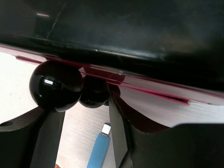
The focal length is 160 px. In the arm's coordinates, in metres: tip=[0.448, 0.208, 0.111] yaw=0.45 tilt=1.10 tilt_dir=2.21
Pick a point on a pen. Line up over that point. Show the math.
Pen: at (96, 154)
Going straight down, the gripper lands at: (87, 95)
Offset right in the image ≈ -0.024 m (as if seen from straight overhead; perspective puts the point's pixel right of the landing spot)
Offset up in the image ≈ -0.077 m
Image right, in the arm's axes = (cos(yaw), sin(yaw)) = (cos(0.45), sin(0.45)) = (0.900, 0.435)
Image up, in the arm's axes = (-sin(yaw), cos(yaw)) = (-0.435, 0.900)
Move = offset right × image right + offset up × image up = -0.024 × (0.900, 0.435) + (-0.077) × (-0.435, 0.900) = (0.012, -0.080) m
Target = tip + move = (0.448, 0.208) + (0.012, -0.080) = (0.460, 0.128) m
Length of the move = √(0.012² + (-0.080)²) = 0.081 m
Lined up already (within 0.02 m)? 0.081 ≥ 0.02, so no
